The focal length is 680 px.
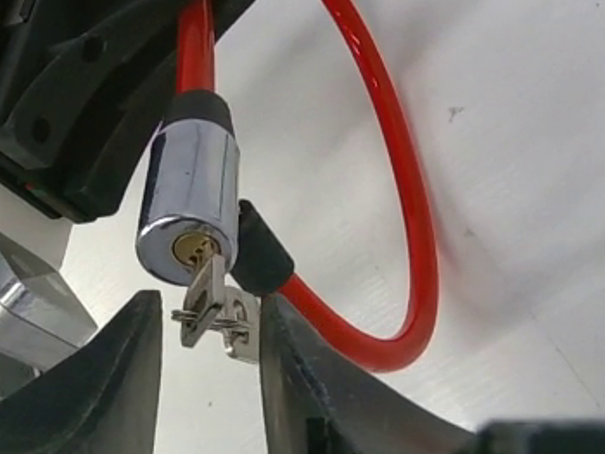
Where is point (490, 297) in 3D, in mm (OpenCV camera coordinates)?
(83, 32, 315)

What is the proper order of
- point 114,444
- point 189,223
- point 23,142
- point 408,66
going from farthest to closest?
point 408,66 > point 23,142 > point 189,223 > point 114,444

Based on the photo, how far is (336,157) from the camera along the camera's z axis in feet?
1.203

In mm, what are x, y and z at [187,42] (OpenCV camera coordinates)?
(-38, -61, 220)

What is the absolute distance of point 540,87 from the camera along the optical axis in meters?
0.324

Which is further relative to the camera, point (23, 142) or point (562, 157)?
point (562, 157)

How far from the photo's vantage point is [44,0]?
225 millimetres

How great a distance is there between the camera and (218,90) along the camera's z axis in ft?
1.362

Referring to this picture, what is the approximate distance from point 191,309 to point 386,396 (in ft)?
0.244

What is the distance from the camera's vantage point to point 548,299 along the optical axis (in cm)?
30.3

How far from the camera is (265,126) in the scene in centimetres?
39.3

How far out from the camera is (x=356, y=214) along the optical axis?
0.354 meters

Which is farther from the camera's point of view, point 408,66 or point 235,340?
point 408,66

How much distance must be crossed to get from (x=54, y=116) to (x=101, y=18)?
4.7 cm

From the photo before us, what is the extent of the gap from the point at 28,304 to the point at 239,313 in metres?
0.080

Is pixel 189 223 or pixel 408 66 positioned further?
pixel 408 66

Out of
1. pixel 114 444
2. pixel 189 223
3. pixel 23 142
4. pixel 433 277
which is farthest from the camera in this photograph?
pixel 433 277

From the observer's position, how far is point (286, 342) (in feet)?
0.360

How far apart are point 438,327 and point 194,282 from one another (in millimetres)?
190

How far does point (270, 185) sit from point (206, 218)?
22.6 cm

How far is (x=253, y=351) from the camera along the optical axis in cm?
16.6

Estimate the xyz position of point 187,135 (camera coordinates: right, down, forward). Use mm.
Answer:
(-31, -24, 177)

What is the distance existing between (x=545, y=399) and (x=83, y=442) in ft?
0.869
